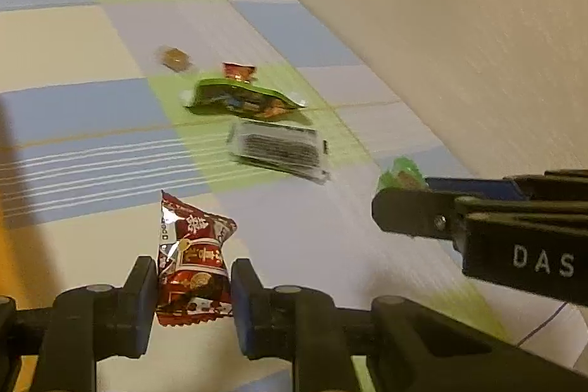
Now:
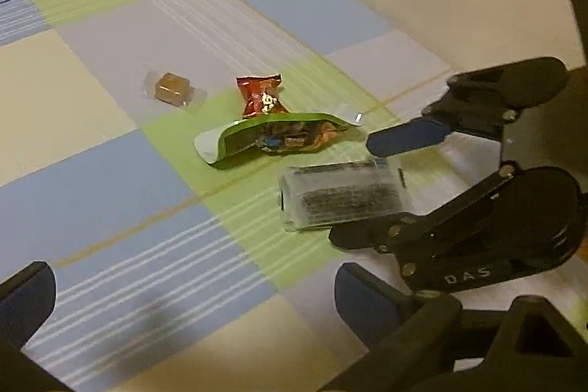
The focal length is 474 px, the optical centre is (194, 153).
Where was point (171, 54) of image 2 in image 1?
[181, 40]
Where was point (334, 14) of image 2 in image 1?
[316, 44]
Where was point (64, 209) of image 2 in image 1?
[77, 109]
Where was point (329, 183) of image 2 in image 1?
[266, 133]
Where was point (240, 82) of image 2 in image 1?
[226, 66]
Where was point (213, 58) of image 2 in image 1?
[211, 50]
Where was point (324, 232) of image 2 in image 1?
[255, 167]
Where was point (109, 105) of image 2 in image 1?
[126, 59]
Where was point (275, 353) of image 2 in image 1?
hidden
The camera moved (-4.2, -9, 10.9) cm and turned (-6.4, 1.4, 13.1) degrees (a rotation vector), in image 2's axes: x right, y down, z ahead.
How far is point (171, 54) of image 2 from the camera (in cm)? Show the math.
Same point in image 1: (181, 40)
Lens distortion: small
Corrected for the turn = (181, 40) rotated by (6.4, -1.4, -13.1) degrees = (137, -10)
Shift in y = -10 - 54 = -64 px
Pixels from centre = -10 - 153 = -163 px
Depth = (focal length * move down - pixels from centre * move ahead) / shift = (474 * (-9) - (-163) * 10.9) / (-64) = (-4266 - (-1776.7)) / (-64) = -2489.3 / (-64) = 38.9 cm
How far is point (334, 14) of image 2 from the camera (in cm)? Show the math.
Same point in image 1: (316, 44)
Lens distortion: too large to triangulate
Depth by eye: about 44.4 cm
